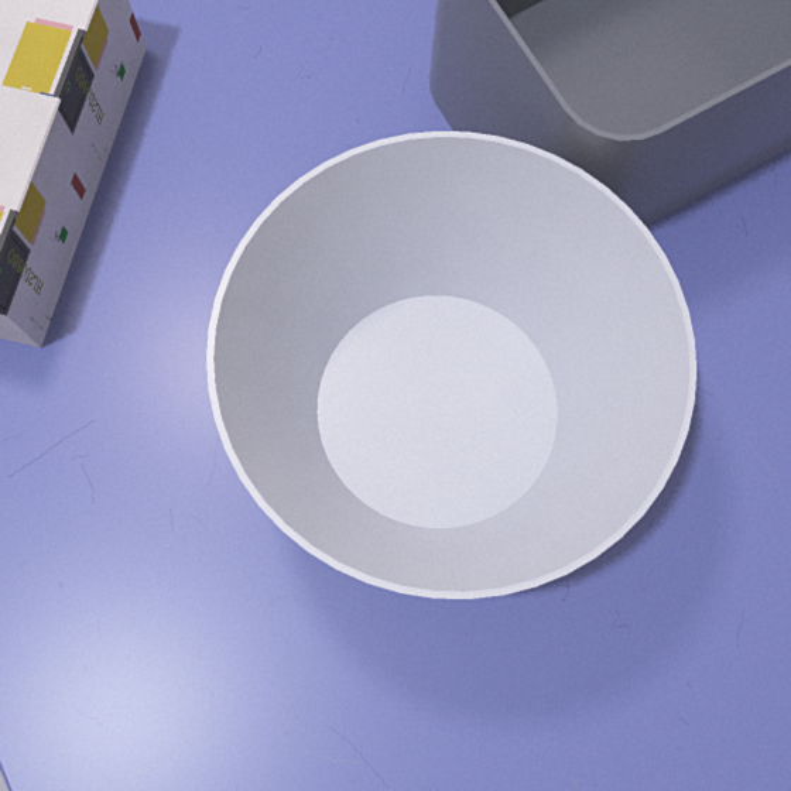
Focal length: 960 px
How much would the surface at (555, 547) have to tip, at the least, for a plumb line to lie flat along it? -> Approximately 21 degrees
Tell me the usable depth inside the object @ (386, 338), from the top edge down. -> Approximately 3in
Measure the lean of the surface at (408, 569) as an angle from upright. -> Approximately 21 degrees
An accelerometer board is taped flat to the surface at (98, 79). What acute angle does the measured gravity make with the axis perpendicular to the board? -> Approximately 90 degrees
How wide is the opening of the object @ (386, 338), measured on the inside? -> Approximately 6in
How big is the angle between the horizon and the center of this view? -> Approximately 75 degrees
